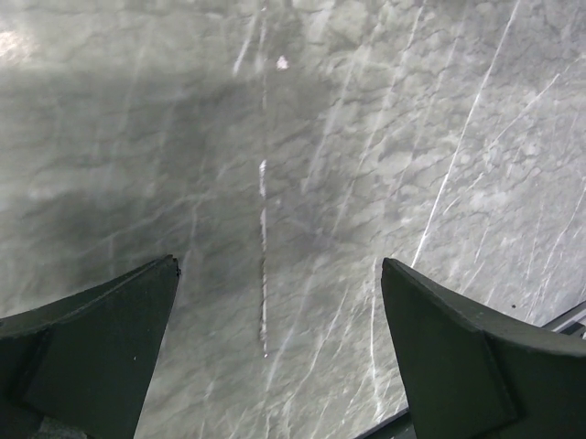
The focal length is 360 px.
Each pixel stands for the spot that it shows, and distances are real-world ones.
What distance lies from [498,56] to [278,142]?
17.0 centimetres

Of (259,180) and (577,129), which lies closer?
(259,180)

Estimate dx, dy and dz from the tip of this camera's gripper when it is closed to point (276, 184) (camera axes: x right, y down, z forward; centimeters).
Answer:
(-0.1, -3.5, 2.1)

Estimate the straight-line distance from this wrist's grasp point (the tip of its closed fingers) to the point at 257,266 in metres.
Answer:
0.031

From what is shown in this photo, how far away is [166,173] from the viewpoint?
142mm

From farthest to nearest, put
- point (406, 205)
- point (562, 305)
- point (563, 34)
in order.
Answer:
1. point (562, 305)
2. point (563, 34)
3. point (406, 205)

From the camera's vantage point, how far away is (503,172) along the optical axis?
0.271 metres

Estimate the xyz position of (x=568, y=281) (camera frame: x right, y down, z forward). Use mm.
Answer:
(323, 69, 413)

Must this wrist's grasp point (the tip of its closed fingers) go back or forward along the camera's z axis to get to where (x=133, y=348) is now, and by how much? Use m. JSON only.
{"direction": "back", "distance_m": 0.040}

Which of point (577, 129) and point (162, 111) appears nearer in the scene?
point (162, 111)

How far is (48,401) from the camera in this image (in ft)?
0.237

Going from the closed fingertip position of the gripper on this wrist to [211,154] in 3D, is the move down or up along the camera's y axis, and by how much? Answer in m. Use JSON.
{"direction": "up", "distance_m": 0.046}

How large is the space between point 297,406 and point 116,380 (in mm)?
152

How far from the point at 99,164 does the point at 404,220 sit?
0.567ft

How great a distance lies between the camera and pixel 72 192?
127 mm

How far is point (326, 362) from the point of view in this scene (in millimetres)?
226

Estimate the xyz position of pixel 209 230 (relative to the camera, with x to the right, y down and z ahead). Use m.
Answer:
(-0.036, 0.004, 0.158)

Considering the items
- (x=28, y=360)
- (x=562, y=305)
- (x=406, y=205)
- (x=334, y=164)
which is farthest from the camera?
(x=562, y=305)

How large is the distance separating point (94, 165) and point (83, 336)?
0.068 meters

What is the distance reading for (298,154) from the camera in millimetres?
171

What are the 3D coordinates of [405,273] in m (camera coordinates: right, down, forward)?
(0.038, 0.017, 0.119)

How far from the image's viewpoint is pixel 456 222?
257 mm

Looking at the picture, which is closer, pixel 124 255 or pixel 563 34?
pixel 124 255

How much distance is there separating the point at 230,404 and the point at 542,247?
0.328 m

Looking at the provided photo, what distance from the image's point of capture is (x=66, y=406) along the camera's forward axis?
0.078 meters

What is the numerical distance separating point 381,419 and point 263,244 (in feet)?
0.653

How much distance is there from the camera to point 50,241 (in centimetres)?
12.7
